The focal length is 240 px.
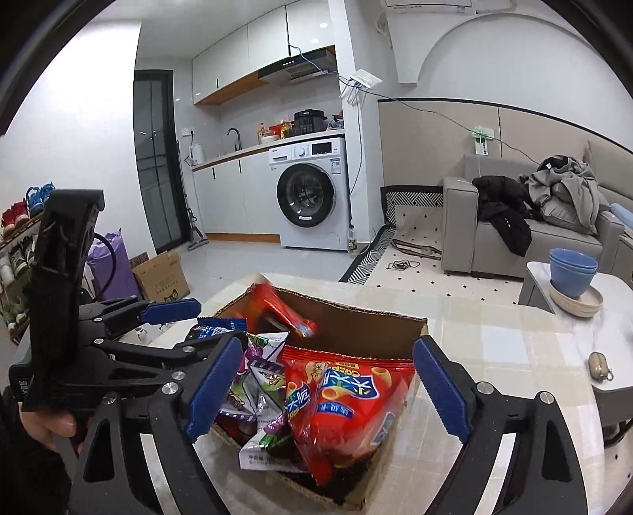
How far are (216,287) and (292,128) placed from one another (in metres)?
1.712

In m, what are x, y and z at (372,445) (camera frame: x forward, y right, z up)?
(0.112, 0.025, -0.097)

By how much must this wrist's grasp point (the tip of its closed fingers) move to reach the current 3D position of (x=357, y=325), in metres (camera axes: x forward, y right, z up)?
(0.120, 0.029, -0.016)

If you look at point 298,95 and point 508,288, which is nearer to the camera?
point 508,288

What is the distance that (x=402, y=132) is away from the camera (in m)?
2.058

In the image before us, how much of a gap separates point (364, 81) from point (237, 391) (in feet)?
6.995

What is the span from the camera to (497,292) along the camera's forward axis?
1252 mm

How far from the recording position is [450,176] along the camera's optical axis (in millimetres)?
2031

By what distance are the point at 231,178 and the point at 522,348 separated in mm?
2876

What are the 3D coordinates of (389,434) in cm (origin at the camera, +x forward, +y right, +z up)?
(12.2, 3.7, -9.6)

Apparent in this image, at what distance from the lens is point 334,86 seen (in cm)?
200.9

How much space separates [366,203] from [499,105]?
1.717 meters

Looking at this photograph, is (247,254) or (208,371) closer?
(208,371)

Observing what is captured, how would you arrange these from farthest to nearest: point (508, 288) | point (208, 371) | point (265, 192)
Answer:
point (265, 192) > point (508, 288) > point (208, 371)

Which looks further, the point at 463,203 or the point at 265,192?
the point at 265,192

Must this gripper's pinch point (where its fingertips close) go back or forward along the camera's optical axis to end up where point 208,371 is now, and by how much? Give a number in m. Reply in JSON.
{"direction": "back", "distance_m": 0.053}

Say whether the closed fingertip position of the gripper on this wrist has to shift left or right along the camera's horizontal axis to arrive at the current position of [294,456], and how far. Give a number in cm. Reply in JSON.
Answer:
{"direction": "left", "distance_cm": 2.4}

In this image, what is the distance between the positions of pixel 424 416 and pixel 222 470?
23.5cm

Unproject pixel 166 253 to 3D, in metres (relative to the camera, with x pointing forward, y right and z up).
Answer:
(1.535, -1.221, 0.164)

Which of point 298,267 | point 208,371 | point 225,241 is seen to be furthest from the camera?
point 225,241

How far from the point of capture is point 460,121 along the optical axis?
1.729 meters

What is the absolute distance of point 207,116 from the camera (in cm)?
258.7

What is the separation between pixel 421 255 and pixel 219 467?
1.933 m

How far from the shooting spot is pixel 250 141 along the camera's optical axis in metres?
2.675

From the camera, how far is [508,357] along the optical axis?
27.5 cm

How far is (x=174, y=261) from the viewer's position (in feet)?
5.062

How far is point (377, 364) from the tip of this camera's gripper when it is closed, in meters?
0.051
